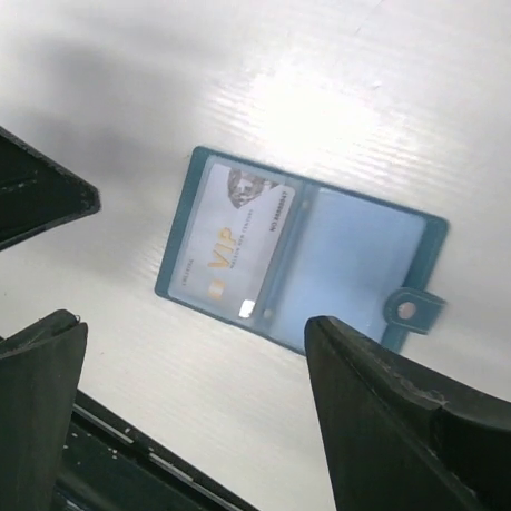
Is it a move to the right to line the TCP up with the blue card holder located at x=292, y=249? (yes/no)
yes
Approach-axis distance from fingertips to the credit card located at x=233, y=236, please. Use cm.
13 cm
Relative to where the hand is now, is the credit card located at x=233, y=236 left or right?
right
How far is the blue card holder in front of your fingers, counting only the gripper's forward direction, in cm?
11 cm
